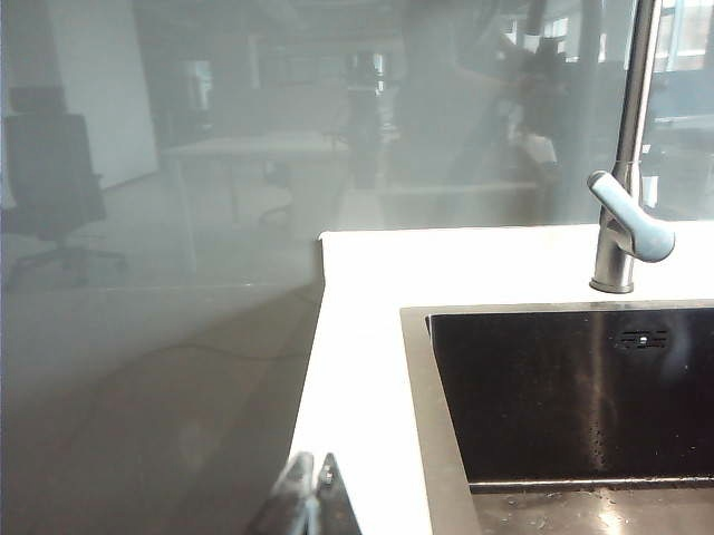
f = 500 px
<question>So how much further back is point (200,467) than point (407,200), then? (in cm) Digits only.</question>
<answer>9.6</answer>
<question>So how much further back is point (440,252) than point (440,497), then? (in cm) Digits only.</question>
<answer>36.0</answer>
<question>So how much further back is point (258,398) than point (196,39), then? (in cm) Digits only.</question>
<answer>13.4</answer>
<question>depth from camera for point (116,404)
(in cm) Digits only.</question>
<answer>67.9</answer>
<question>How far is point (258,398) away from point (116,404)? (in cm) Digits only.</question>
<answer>18.7</answer>
